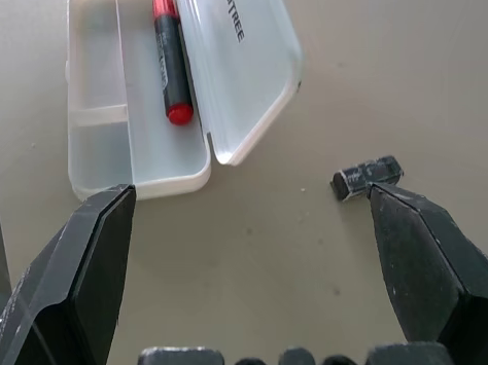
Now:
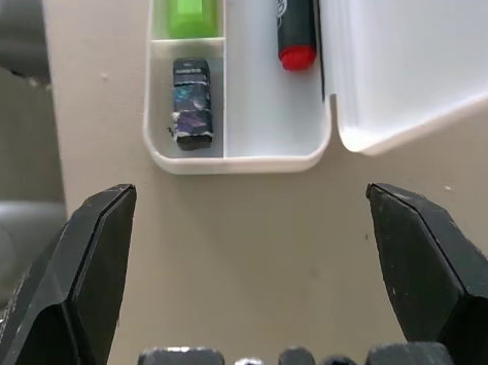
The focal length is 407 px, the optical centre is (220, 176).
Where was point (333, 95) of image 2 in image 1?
[208, 133]
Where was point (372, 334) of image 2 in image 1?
[264, 299]
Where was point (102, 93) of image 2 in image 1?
[32, 154]
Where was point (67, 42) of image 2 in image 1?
[1, 122]
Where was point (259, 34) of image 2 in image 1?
[152, 102]
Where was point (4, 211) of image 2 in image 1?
out of view
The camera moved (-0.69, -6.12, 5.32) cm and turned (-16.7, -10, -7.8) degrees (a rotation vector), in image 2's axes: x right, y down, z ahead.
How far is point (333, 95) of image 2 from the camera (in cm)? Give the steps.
In image 1: (208, 133)
Lens distortion: small
With the camera's turn undone = (208, 133) rotated by (16.7, 10, 7.8) degrees = (297, 8)
Parallax in y = 8 - 95 = -87 px
Pixels from centre = 8 - 176 = -168 px
Depth = (focal length * move down - pixels from centre * move ahead) / parallax = (407 * (-6.12) - (-168) * 5.32) / (-87) = (-2490.84 - (-893.76)) / (-87) = -1597.08 / (-87) = 18.4 cm
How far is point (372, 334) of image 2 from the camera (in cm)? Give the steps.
In image 1: (264, 299)
Lens distortion: small
With the camera's turn undone = (264, 299) rotated by (16.7, 10, 7.8) degrees = (325, 188)
Parallax in y = 188 - 334 = -146 px
Pixels from centre = 188 - 176 = 12 px
Depth = (focal length * move down - pixels from centre * move ahead) / parallax = (407 * (-6.12) - 12 * 5.32) / (-146) = (-2490.84 - 63.84) / (-146) = -2554.68 / (-146) = 17.5 cm
